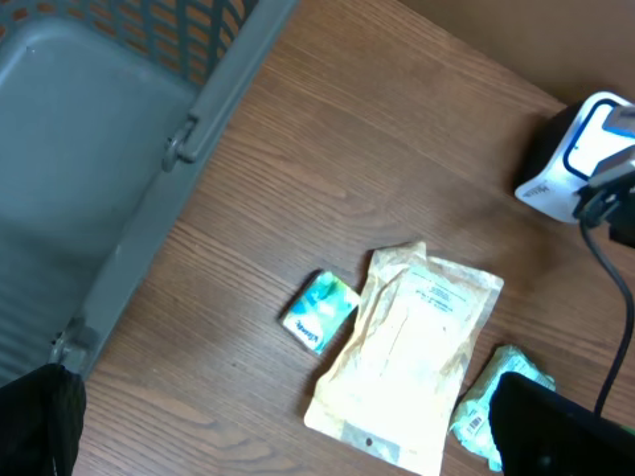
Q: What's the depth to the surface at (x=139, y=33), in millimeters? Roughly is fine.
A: 388
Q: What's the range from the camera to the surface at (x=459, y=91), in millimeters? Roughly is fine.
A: 547
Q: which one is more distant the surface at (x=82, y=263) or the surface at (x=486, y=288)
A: surface at (x=486, y=288)
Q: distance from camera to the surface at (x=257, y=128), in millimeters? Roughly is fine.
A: 482
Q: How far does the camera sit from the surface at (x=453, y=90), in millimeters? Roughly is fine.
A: 545
